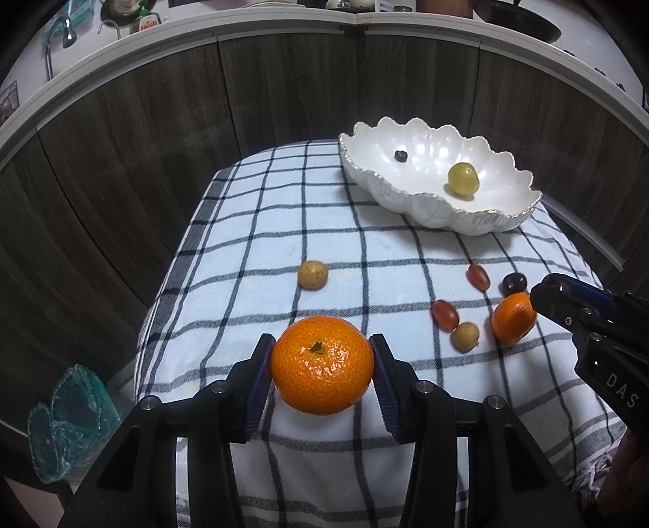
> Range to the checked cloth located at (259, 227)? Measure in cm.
Looks like 28 centimeters.
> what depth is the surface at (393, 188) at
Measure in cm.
Looks like 22 centimeters.
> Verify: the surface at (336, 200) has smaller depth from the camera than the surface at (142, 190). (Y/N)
Y
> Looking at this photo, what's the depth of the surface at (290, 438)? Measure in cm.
About 14 centimeters.
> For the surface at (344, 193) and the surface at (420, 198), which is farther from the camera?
I'd go with the surface at (344, 193).
